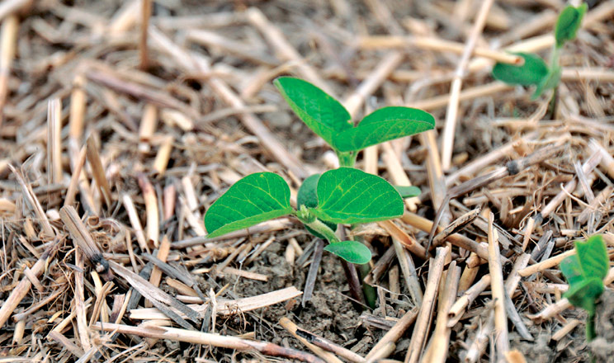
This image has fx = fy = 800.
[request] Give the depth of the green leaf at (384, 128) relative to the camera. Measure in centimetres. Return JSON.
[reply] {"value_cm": 26.4}
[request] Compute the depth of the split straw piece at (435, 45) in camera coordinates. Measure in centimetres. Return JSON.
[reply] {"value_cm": 38.3}
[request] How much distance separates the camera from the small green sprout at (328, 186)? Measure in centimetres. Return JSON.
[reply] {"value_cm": 26.2}
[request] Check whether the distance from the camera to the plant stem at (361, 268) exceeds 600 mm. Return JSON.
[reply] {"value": false}
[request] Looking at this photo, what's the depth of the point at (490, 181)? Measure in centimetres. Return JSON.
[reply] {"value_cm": 29.8}
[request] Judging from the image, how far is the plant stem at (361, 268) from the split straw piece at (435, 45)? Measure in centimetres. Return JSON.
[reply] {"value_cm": 14.3}
